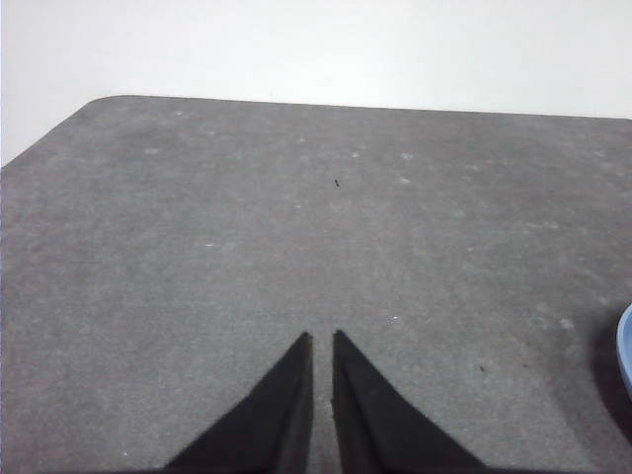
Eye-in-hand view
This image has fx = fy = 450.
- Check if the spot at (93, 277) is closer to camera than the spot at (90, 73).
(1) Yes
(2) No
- 1
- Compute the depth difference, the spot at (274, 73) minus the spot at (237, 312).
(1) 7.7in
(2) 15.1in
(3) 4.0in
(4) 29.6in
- 2
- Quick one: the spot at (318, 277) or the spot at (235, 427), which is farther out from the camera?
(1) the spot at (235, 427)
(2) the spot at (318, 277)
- 2
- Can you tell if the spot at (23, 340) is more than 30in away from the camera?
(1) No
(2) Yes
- 1
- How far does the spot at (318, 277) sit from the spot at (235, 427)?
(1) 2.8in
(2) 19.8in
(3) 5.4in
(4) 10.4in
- 4
